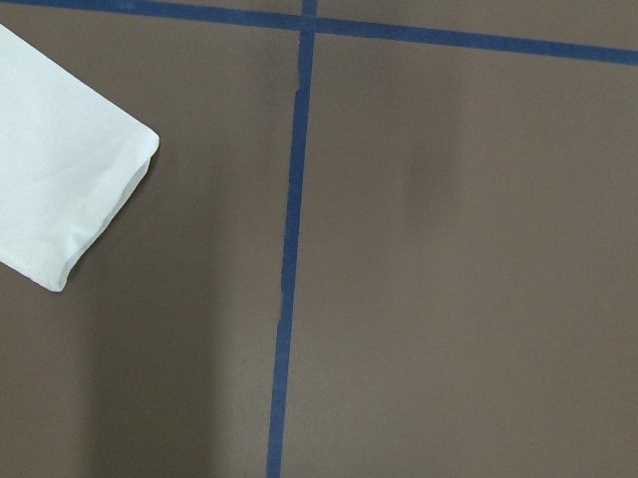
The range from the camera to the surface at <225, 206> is 12.3 in.
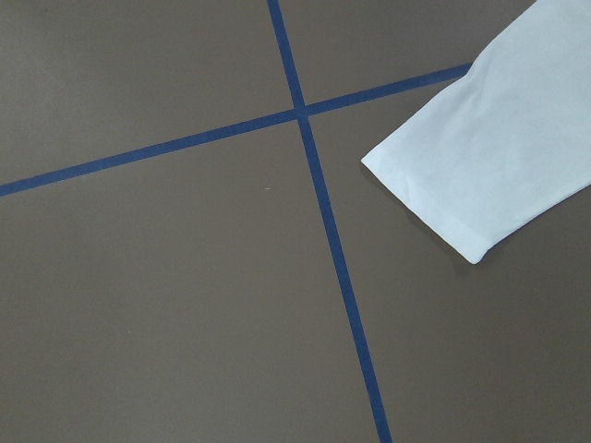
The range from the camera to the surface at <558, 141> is 14.6 in.
